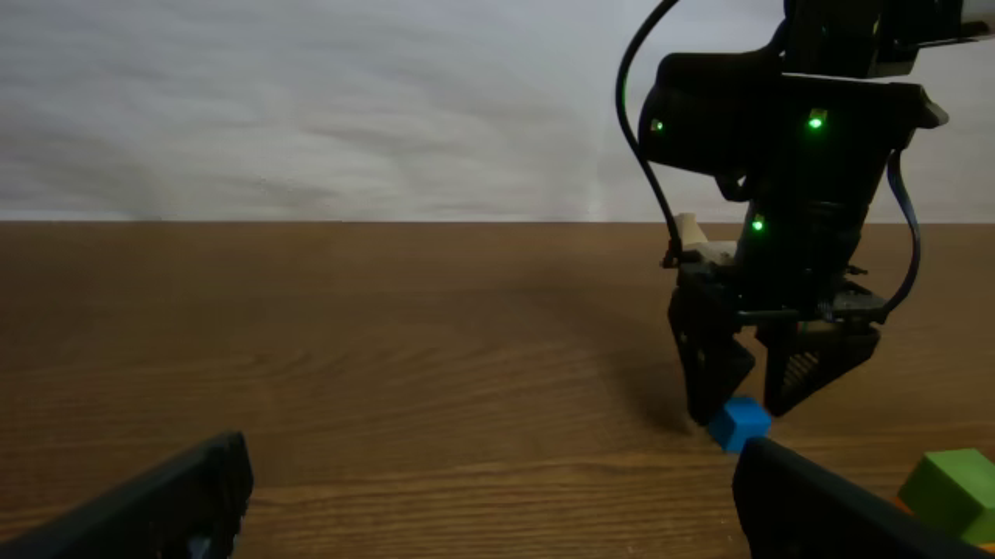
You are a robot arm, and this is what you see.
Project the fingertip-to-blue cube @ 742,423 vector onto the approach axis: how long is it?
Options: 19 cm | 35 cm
19 cm
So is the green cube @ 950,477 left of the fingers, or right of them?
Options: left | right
right
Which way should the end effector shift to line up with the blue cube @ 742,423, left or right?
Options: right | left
right
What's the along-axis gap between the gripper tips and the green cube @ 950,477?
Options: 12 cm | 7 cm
12 cm
